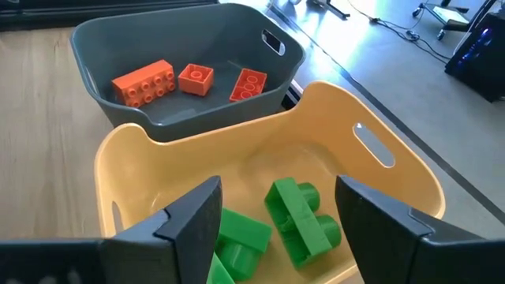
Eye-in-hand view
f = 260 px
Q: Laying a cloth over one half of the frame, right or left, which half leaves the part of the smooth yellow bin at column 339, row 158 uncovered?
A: left
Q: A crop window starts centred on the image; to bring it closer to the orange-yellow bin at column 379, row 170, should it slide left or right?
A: right
